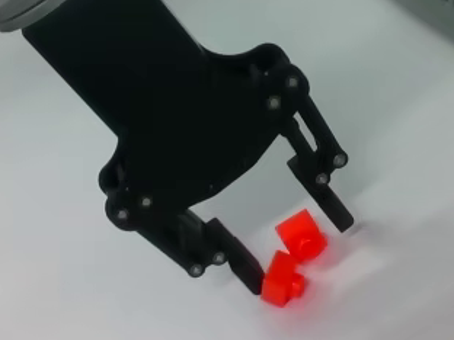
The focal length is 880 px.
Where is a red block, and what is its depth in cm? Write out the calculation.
Pixel: (301, 234)
Edge pixels: (291, 218), (314, 257)
Apparent span = sqrt((314 - 291)**2 + (257 - 218)**2) = 45 px
Physical span ~ 1.8 cm
Depth = focal length * physical span / apparent span = 880 * 1.8 / 45 = 35.2 cm
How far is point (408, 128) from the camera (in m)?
0.40
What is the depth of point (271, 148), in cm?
43.0
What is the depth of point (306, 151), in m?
0.33
